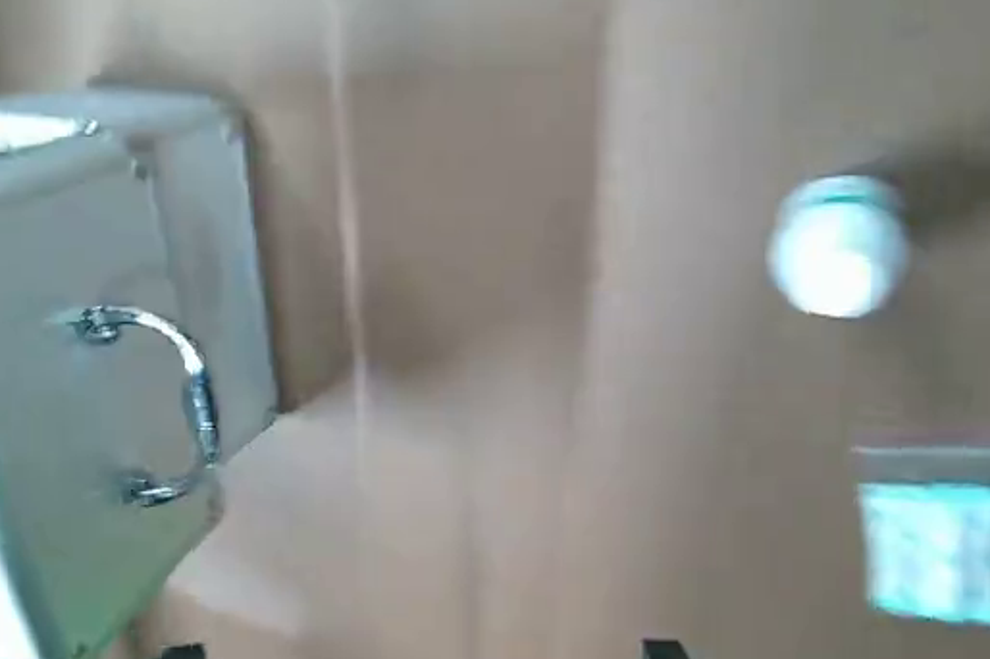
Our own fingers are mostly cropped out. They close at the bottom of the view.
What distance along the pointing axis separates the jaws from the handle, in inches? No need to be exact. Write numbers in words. ten inches
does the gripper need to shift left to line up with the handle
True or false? true
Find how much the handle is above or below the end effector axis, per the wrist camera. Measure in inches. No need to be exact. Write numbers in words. up two inches
